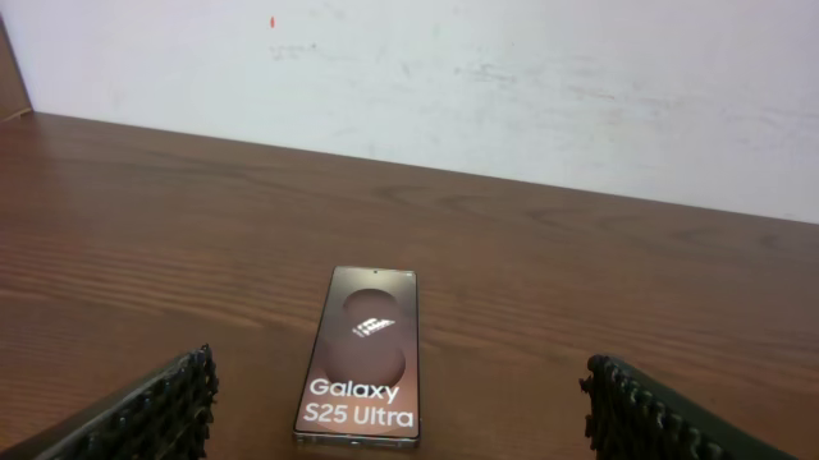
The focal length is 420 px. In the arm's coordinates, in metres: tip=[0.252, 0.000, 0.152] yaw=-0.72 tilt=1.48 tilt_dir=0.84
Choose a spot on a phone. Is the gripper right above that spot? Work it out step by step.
Phone: pixel (360, 403)
Spot straight below the gripper: below the picture
Error right in the picture: about -0.010 m
Error up in the picture: about 0.103 m
Picture right, in the arm's axes = (cos(yaw), sin(yaw)) = (cos(-0.72), sin(-0.72)) = (0.752, -0.659)
Picture up, in the arm's axes = (-sin(yaw), cos(yaw)) = (0.659, 0.752)
Move = error right * picture right + error up * picture up = -0.010 * (0.752, -0.659) + 0.103 * (0.659, 0.752) = (0.060, 0.084) m
Goal = tip + move = (0.252, 0.000) + (0.060, 0.084) = (0.312, 0.084) m
Distance to move = sqrt(0.060^2 + 0.084^2) = 0.103 m
Lined up (within 0.02 m)? 0.103 >= 0.02, so no
